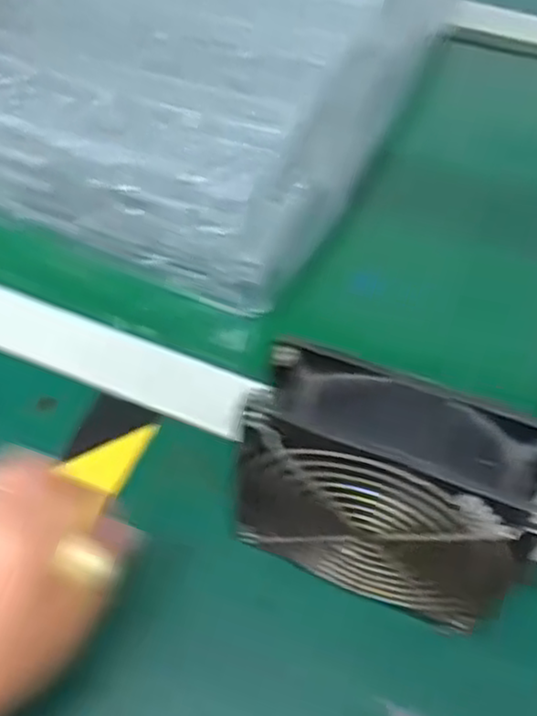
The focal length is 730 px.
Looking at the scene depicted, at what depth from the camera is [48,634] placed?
28.1 cm

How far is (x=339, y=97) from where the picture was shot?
500 mm

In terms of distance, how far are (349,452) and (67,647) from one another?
143 mm

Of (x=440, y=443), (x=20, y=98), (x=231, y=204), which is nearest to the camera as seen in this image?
(x=440, y=443)

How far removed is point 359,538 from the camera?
1.003 feet

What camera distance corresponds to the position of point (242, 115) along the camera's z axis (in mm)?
475

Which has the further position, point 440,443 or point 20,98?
point 20,98

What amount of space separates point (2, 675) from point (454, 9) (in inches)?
23.82

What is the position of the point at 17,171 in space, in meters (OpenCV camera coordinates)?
(-0.154, -0.113, 0.452)

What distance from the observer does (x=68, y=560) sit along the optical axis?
282mm

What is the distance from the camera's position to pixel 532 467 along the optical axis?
0.28 meters

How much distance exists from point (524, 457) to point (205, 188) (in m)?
0.23

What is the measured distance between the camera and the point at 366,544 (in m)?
0.31

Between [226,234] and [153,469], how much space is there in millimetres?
142

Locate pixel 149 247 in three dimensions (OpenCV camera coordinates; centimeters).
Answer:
(-7.6, -6.8, 46.6)

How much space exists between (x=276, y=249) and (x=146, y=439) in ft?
0.47

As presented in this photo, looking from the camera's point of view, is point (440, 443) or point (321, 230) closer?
point (440, 443)

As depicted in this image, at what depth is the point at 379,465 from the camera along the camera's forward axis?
269 mm

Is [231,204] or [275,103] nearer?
[231,204]

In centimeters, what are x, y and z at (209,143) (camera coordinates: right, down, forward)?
(-3.6, -12.6, 45.3)

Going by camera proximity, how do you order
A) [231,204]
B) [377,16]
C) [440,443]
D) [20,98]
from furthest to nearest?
[377,16], [20,98], [231,204], [440,443]

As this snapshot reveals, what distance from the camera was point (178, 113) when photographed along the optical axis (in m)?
0.47

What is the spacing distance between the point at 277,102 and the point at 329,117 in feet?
0.11
